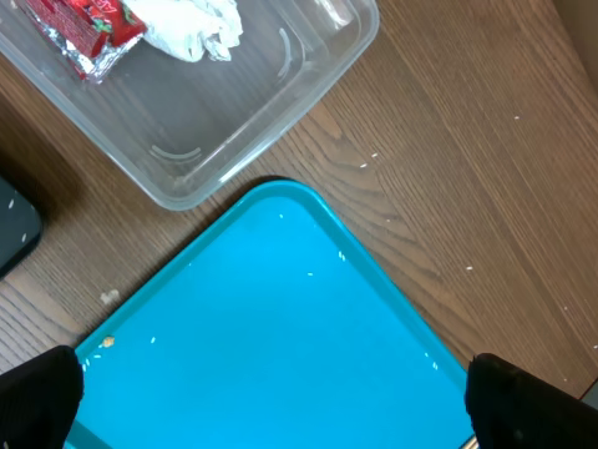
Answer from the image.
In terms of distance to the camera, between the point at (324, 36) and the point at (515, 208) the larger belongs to the point at (515, 208).
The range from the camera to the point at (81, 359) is 32 cm.
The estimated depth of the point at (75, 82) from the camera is 29 cm.
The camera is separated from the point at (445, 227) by 42 cm.
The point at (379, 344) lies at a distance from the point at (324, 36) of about 29 cm.
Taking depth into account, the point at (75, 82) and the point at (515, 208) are 43 cm apart.
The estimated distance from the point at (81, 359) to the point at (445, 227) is 36 cm.
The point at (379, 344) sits 41 cm from the camera.
